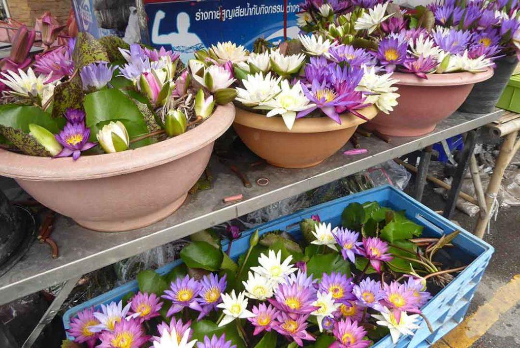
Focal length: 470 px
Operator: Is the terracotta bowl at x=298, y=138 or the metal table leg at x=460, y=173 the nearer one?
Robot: terracotta bowl
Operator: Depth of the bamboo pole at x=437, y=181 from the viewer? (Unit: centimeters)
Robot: 215
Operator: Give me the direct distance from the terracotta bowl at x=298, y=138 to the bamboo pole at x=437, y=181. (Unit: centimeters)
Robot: 135
